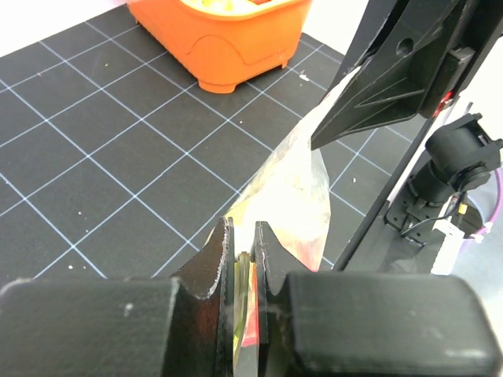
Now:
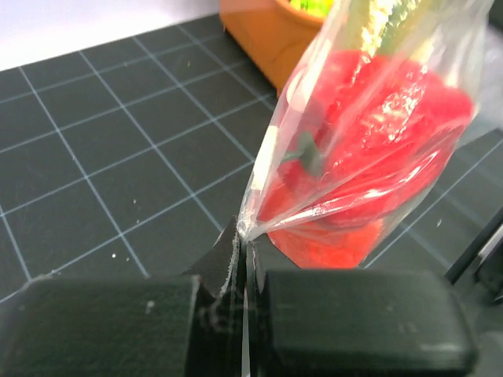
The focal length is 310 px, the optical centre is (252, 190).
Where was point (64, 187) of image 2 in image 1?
[4, 213]
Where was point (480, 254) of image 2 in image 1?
[388, 199]
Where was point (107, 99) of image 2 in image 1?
[28, 115]
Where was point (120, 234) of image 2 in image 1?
[72, 246]
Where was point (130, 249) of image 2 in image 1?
[85, 258]
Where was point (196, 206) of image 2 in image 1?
[140, 206]
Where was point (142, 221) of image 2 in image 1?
[91, 230]
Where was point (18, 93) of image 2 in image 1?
out of view
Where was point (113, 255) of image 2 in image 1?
[70, 267]
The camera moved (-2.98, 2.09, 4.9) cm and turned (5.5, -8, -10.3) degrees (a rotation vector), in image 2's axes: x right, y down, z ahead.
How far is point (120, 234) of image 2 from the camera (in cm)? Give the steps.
Same point in image 1: (72, 246)
Lens distortion: small
Without the rotation = (72, 246) rotated by (-5.5, 8, 10.3) degrees = (114, 244)
Parallax in y = 244 - 234 = 10 px
Pixels from centre = 244 - 190 = 54 px
Depth = (focal length * move down - pixels from centre * move ahead) / parallax = (310 * 2.09 - 54 * 4.9) / 10 = (647.9 - 264.6) / 10 = 383.3 / 10 = 38.3 cm
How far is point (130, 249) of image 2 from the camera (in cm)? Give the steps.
Same point in image 1: (85, 258)
Lens distortion: small
Without the rotation = (85, 258) rotated by (-5.5, 8, 10.3) degrees = (123, 258)
Parallax in y = 258 - 249 = 9 px, too small to triangulate
Estimated depth ≈ 36.7 cm
